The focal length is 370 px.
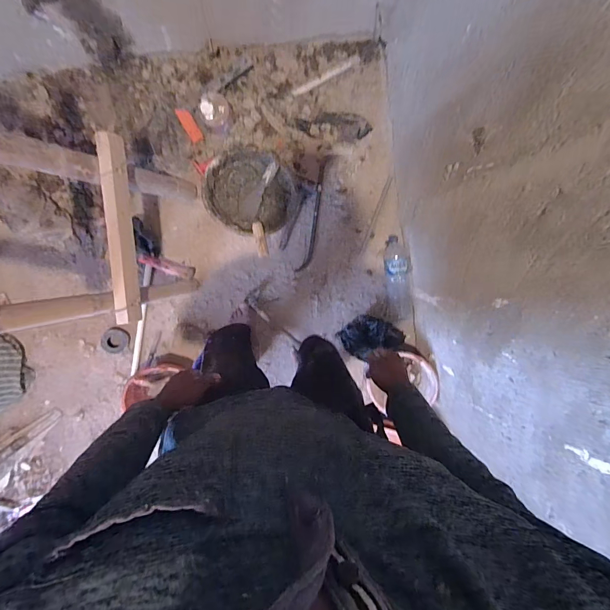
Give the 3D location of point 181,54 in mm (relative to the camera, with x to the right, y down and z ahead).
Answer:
(-408, -828, 1218)

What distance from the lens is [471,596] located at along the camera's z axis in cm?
18.5

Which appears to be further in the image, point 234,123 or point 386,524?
point 234,123

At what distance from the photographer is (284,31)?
120.5cm

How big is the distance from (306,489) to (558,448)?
0.784 metres

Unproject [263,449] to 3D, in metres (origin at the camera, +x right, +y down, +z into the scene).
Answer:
(-0.034, 0.119, 0.303)

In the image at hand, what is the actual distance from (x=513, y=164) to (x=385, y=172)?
684mm

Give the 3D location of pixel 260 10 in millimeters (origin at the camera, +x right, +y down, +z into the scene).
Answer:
(-132, -876, 1095)

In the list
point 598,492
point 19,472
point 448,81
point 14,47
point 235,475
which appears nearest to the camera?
point 235,475

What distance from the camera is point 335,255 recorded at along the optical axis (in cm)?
144.3

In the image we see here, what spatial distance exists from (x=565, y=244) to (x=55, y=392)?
1.629 m

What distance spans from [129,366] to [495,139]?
1353 mm

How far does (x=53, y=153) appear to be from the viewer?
77.7cm

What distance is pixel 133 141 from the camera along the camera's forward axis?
1.271 m

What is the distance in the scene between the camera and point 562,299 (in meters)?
0.706

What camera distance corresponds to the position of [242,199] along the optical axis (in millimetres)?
1234

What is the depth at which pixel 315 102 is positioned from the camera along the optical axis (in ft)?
4.308

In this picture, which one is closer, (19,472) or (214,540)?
(214,540)

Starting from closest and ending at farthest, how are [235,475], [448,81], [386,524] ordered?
[386,524] → [235,475] → [448,81]

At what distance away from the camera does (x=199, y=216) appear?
4.392ft

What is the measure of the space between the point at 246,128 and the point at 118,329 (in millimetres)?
860

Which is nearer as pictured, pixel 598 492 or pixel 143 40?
pixel 598 492

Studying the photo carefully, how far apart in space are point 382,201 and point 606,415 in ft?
3.302
